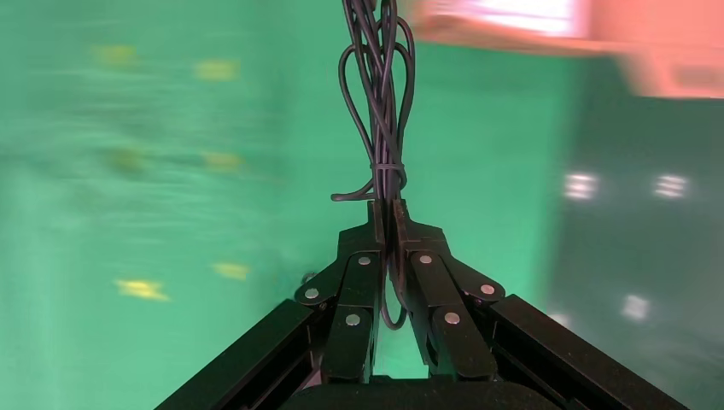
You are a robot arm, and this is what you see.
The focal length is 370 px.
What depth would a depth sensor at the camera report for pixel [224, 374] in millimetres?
75 millimeters
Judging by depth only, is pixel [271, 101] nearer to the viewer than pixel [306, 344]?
no
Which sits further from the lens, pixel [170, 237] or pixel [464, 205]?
pixel [464, 205]
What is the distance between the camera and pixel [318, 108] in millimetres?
282 millimeters
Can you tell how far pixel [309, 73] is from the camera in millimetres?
273 millimeters
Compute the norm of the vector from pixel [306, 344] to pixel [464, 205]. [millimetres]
298 millimeters
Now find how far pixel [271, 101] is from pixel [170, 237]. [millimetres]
120 millimeters
